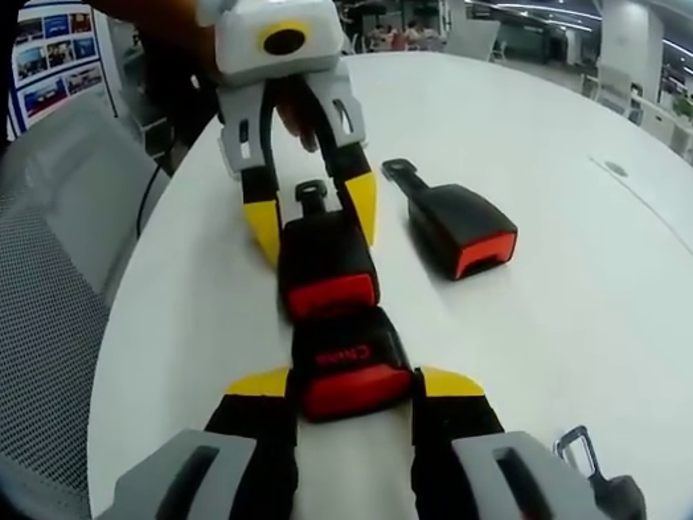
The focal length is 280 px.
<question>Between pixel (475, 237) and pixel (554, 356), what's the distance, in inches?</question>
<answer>3.3 inches</answer>
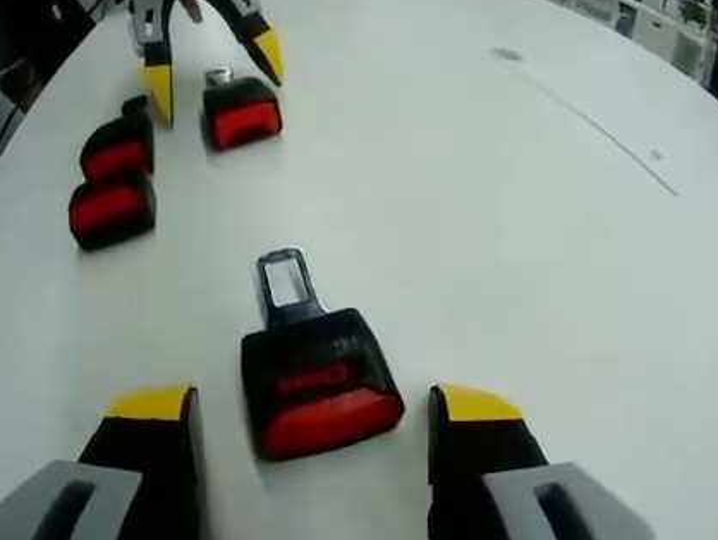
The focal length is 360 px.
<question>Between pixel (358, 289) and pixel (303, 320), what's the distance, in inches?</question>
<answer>1.8 inches</answer>
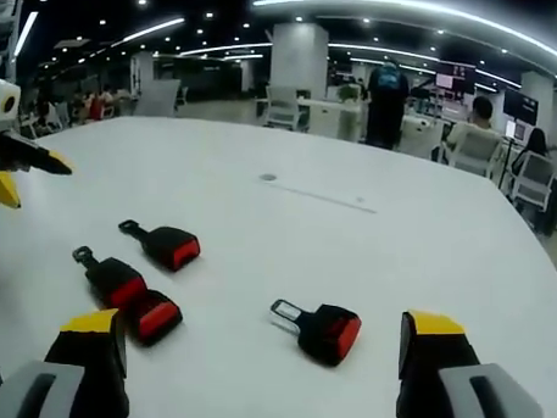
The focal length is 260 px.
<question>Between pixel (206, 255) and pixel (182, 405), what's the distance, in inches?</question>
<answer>8.1 inches</answer>
